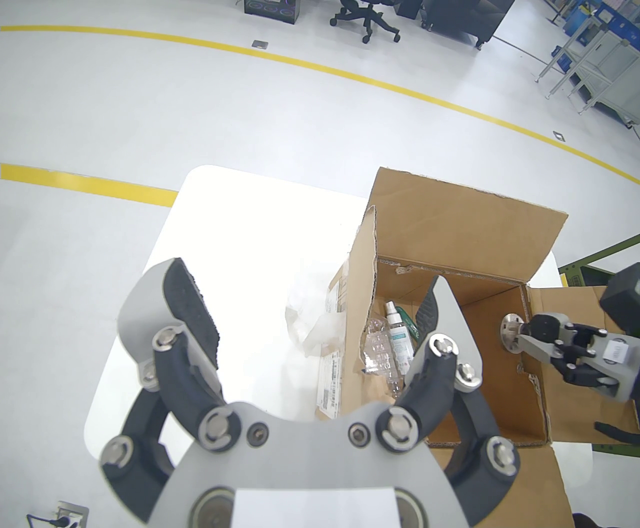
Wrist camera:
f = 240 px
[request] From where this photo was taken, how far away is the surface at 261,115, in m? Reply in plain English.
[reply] Depth: 1.50 m.
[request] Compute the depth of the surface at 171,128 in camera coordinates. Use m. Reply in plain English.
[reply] 1.34 m or so.
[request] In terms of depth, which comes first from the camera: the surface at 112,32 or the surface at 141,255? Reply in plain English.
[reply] Closer: the surface at 141,255
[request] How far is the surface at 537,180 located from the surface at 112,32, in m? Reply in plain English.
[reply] The distance is about 3.47 m.
